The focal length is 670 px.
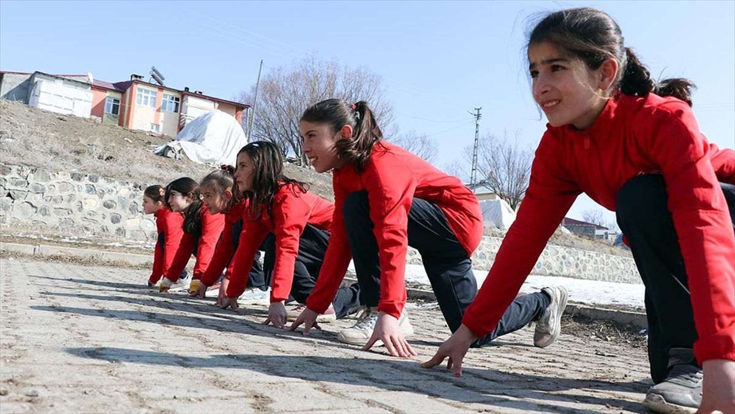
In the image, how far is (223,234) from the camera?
608cm

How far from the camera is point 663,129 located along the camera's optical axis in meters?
1.98

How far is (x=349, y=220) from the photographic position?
3.49m

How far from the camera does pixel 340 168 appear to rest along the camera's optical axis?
363 cm

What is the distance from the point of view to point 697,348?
1616 mm

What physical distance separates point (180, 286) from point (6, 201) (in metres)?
8.09

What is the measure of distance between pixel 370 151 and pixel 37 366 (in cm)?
197

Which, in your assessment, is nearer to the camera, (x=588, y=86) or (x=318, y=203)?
(x=588, y=86)

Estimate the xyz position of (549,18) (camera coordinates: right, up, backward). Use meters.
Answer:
(0.60, 0.62, -2.21)

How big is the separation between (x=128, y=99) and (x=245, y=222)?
150ft

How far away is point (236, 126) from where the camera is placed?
27.0 m

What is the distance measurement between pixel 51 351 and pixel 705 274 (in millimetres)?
2031

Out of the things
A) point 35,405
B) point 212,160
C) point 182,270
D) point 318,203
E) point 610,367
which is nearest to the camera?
point 35,405

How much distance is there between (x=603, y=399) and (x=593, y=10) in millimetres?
1278

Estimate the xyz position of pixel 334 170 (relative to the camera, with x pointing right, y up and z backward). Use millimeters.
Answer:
(-184, 199, -3691)

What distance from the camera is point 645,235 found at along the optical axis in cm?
205

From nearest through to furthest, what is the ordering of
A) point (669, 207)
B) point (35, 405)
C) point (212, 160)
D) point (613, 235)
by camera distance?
point (35, 405) → point (669, 207) → point (212, 160) → point (613, 235)

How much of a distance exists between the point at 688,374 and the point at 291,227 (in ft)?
9.32

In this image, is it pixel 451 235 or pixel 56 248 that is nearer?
pixel 451 235

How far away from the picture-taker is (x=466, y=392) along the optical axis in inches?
82.1

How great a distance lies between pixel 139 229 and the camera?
1496cm

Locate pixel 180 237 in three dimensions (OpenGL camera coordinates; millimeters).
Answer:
(-2146, -352, -7715)
